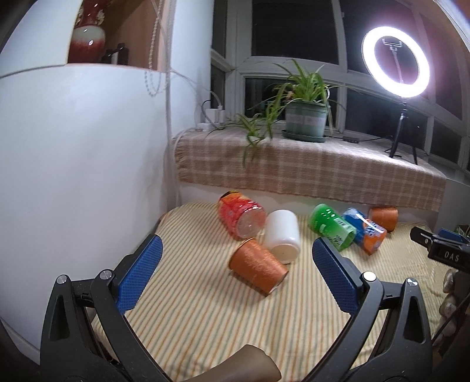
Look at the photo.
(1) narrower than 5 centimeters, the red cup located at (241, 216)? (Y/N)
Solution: N.
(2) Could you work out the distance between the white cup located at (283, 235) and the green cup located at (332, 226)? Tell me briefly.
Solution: ~14 centimeters
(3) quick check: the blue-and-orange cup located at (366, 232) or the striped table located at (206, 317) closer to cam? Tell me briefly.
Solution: The striped table, I think.
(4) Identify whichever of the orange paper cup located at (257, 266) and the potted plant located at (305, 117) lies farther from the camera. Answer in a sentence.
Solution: The potted plant is more distant.
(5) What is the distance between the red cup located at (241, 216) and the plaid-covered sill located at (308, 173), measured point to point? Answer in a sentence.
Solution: My estimate is 21 centimeters.
